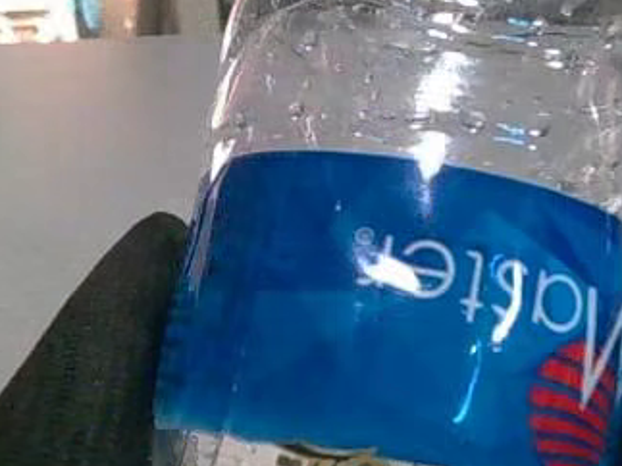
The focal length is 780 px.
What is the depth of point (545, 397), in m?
0.065
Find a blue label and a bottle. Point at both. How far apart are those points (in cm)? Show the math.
Blue label: pixel (388, 305), depth ≈ 6.4 cm
Bottle: pixel (399, 351), depth ≈ 6.3 cm
Difference in the image plane ≈ 0.4 cm
Depth difference = 6.4 − 6.3 = 0.1 cm
Straight-line distance = √(difference in the image plane² + depth difference²) = √(0.4² + 0.1²) = 0.4 cm
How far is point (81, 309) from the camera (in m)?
0.077
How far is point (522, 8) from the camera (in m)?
0.078
